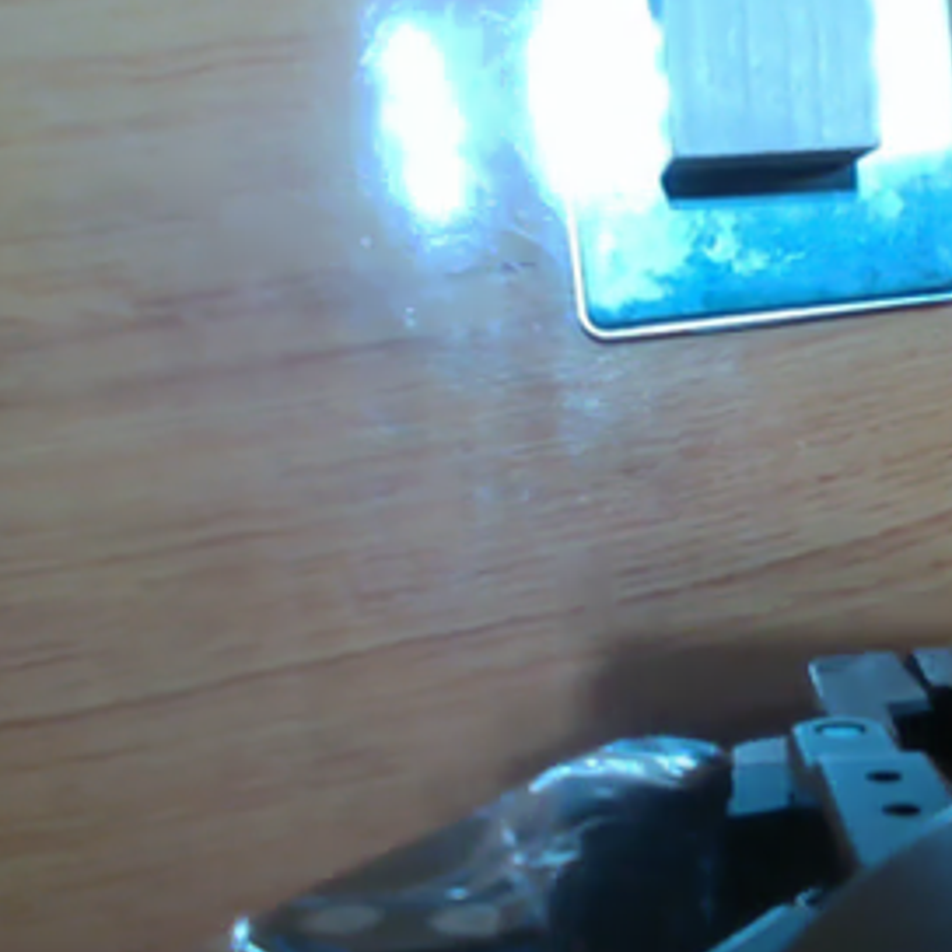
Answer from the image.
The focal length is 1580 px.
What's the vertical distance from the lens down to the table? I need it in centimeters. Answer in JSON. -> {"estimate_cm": 42.2}
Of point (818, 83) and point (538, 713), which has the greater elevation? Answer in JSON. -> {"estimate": "point (818, 83)"}
